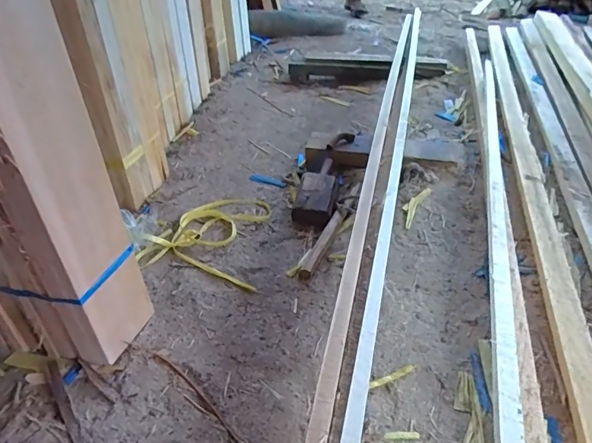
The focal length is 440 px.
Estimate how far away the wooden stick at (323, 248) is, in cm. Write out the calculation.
Edge pixels: (343, 209), (303, 279)
Actual span ~ 24.0 cm
Span in the image = sqrt((343 - 303)**2 + (279 - 209)**2) = 81 px
Distance from the camera = focal length * actual span / span in the image = 440 * 24.0 / 81 = 130.4 cm
